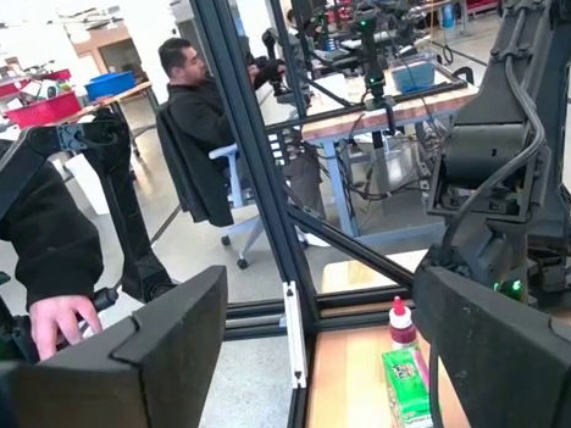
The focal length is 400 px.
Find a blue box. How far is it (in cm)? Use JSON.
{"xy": [107, 84], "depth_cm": 453.0}
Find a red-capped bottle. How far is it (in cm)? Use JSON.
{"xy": [400, 323], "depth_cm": 50.3}
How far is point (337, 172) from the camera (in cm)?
187.2
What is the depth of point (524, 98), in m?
0.31
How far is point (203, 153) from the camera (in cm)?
211.3
